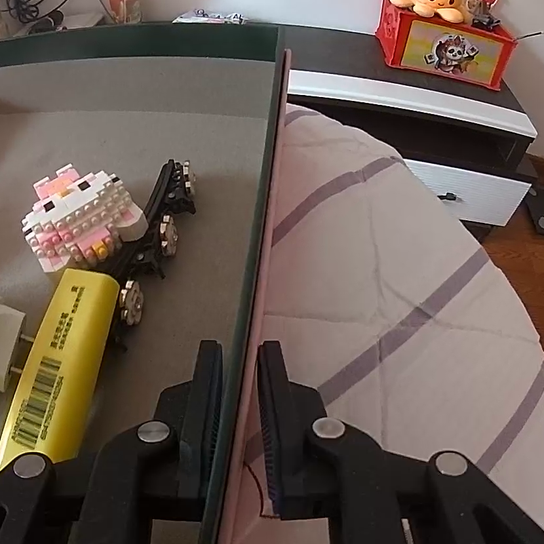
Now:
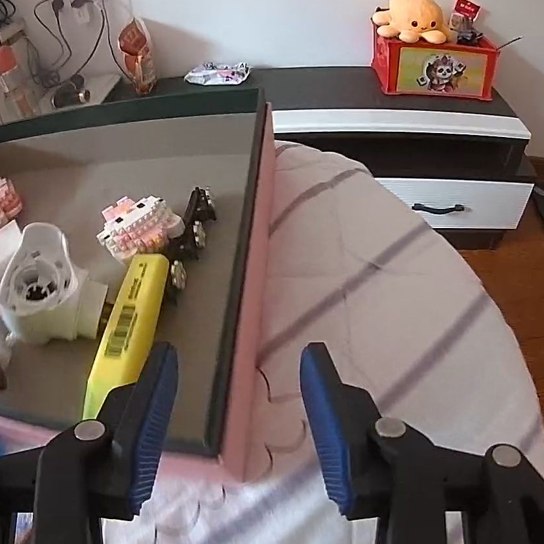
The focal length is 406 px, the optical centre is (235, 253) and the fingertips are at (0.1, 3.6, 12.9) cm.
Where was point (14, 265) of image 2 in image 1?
out of view
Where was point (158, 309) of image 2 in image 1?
[97, 364]
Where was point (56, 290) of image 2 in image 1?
out of view
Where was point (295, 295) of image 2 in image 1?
[308, 349]
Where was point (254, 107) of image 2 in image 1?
[271, 54]
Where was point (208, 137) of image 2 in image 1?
[194, 89]
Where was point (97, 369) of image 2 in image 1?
[3, 456]
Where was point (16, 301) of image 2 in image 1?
out of view
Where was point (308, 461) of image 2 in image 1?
out of view
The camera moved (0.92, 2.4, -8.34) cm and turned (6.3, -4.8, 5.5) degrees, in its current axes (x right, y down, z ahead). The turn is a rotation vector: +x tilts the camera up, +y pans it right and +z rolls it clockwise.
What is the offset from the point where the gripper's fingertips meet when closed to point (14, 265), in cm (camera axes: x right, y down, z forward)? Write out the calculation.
In image 1: out of view, so can't triangulate
Depth ≈ 18.9 cm
Right of the camera ≈ -11.5 cm
Down from the camera ≈ 0.6 cm
From the fingertips = (right, down, depth) - fingertips = (-11.5, 0.6, 18.9) - (0.1, 3.6, 12.9) = (-11.6, -3.0, 6.0) cm
Between the fingers? no
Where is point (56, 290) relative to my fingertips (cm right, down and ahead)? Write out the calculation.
In image 1: out of view, so can't triangulate
Depth ≈ 19.2 cm
Right of the camera ≈ -9.1 cm
Down from the camera ≈ 1.9 cm
From the fingertips = (right, down, depth) - fingertips = (-9.1, 1.9, 19.2) - (0.1, 3.6, 12.9) = (-9.2, -1.7, 6.3) cm
Between the fingers? no
